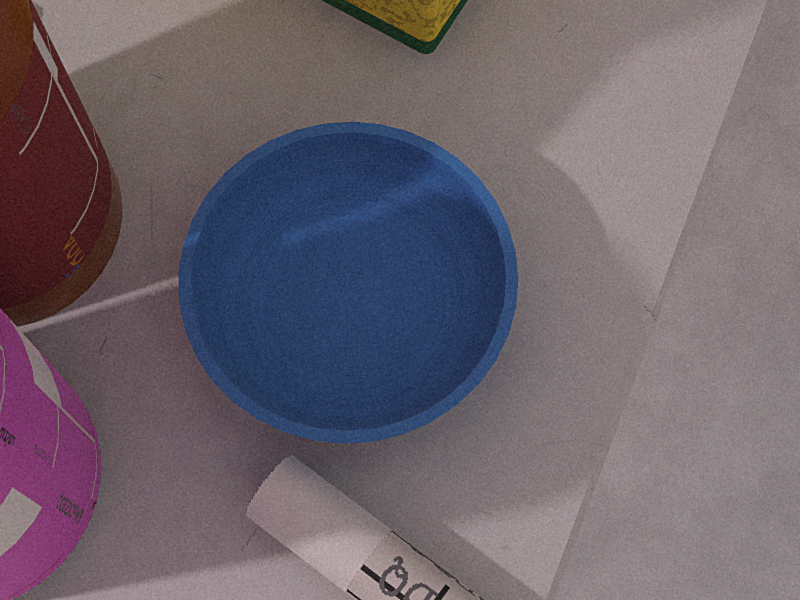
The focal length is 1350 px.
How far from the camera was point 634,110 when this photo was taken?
14.53 inches

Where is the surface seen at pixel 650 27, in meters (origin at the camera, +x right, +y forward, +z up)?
(0.070, 0.377, 0.076)

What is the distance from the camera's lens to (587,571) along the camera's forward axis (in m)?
1.238

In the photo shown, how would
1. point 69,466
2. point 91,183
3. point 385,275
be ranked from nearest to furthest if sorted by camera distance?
point 69,466
point 91,183
point 385,275

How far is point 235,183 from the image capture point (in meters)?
0.338

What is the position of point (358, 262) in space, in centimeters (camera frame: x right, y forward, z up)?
(-1.1, 35.1, 1.0)

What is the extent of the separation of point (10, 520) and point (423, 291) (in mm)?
122

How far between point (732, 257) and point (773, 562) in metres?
0.299

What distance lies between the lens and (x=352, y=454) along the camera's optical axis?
0.339 meters

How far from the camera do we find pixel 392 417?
32.9 centimetres

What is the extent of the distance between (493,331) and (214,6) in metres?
0.128

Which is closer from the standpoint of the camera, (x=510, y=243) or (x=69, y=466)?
(x=69, y=466)

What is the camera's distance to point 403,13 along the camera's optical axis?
359 mm

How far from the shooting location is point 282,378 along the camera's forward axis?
339mm

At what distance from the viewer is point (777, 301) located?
1321mm

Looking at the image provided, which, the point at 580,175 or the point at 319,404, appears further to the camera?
the point at 580,175

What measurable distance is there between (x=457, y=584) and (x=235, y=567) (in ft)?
0.183
